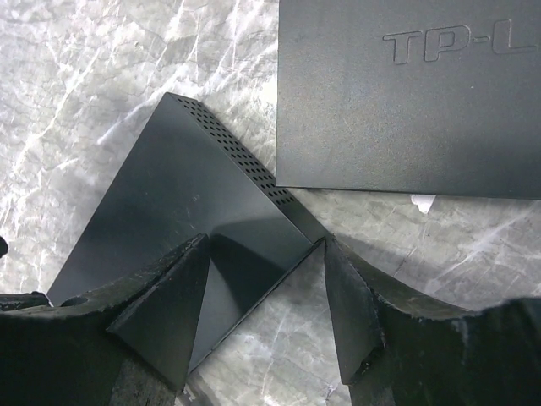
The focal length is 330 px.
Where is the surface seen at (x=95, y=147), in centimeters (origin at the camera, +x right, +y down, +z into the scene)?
(-11.8, -3.5, 21.6)

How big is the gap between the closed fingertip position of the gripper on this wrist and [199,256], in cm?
3.1

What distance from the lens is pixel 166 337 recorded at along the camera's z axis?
9.3 cm

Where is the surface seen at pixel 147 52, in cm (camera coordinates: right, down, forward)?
(-7.5, -8.6, 19.1)

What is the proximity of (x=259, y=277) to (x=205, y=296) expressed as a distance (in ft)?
0.103

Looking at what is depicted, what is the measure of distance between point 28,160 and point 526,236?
1.020ft

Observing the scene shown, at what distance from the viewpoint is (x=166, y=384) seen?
0.094m

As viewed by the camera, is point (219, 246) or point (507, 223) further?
point (219, 246)

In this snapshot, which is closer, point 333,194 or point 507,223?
point 507,223

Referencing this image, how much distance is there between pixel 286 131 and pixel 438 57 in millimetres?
58

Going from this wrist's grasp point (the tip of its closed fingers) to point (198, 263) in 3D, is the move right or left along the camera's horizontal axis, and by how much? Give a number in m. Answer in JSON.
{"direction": "left", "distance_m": 0.025}

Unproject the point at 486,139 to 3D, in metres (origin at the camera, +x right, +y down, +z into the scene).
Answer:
(0.067, -0.019, 0.105)

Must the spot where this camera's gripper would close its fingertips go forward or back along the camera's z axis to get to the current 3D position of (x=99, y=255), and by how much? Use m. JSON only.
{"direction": "forward", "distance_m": 0.037}

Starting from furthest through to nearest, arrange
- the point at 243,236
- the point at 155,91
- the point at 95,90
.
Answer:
the point at 95,90
the point at 155,91
the point at 243,236

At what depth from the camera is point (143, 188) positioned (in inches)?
6.62

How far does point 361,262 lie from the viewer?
0.106m

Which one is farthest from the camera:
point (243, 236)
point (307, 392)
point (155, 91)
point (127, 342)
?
point (155, 91)

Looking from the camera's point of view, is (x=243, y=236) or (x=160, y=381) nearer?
(x=160, y=381)

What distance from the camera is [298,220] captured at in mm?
141

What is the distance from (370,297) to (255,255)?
0.072m

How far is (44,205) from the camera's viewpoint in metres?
0.245

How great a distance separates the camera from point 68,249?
0.782 feet

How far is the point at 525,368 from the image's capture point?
3.2cm

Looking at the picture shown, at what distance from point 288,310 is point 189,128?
0.101 metres

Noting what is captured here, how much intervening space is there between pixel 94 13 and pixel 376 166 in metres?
0.203

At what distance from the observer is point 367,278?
0.092 meters

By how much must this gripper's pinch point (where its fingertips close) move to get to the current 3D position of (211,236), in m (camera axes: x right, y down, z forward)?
(-0.024, -0.002, 0.003)
